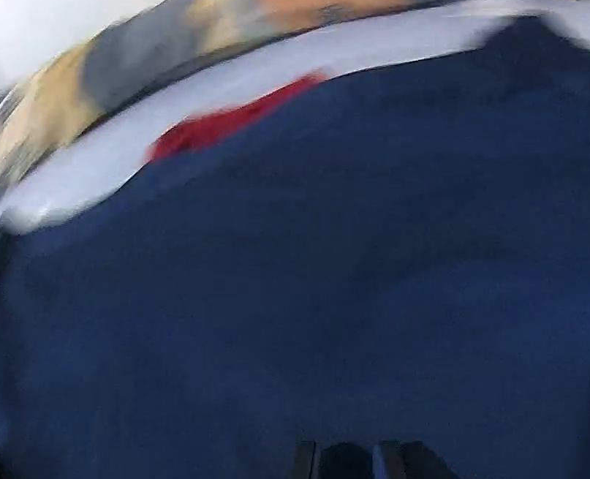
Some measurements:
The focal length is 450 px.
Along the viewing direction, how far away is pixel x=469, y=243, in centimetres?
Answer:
16.9 centimeters
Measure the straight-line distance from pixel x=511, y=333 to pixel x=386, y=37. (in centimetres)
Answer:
41.9 centimeters
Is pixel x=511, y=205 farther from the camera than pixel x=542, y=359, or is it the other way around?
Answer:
pixel x=511, y=205
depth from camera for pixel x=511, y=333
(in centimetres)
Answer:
13.7 centimeters
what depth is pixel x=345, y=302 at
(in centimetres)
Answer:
17.4 centimeters
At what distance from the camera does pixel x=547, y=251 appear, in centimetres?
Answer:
15.2 centimeters
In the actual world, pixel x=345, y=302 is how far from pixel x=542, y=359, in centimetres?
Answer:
7.8 centimeters
